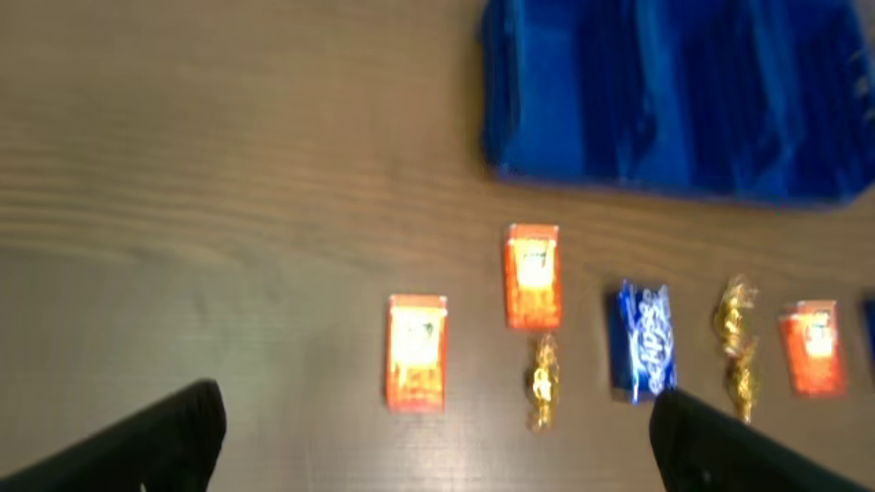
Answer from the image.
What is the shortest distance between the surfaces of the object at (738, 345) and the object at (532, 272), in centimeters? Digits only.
13.8
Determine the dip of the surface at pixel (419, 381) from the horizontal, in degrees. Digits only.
3
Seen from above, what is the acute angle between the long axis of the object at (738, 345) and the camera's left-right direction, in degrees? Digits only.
77
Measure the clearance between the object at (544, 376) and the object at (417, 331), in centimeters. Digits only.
6.0
